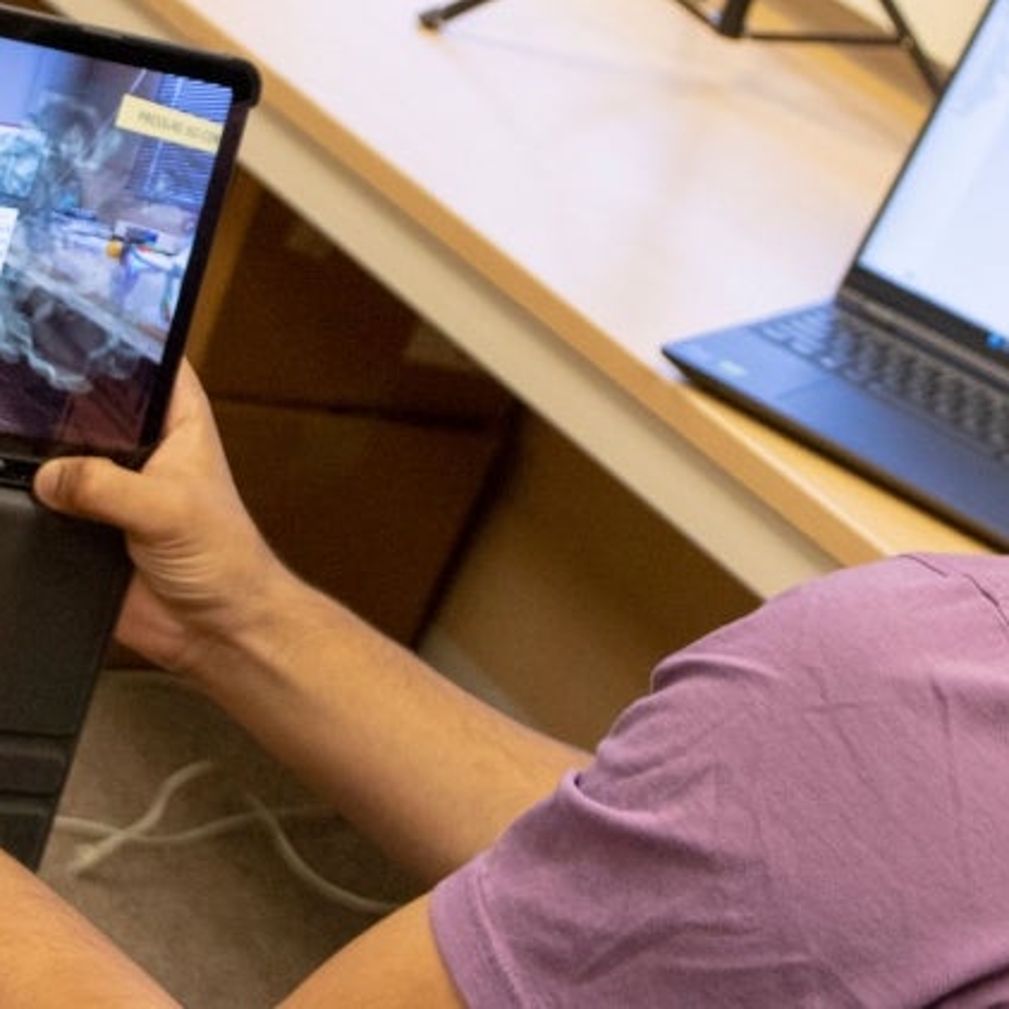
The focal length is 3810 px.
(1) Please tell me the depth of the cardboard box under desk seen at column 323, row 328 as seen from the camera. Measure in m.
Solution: 2.40 m from the camera.
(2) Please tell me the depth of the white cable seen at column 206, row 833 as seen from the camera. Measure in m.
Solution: 2.38 m from the camera.
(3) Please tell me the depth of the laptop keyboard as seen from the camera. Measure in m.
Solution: 1.92 m from the camera.
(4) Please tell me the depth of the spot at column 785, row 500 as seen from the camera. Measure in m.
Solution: 1.76 m from the camera.
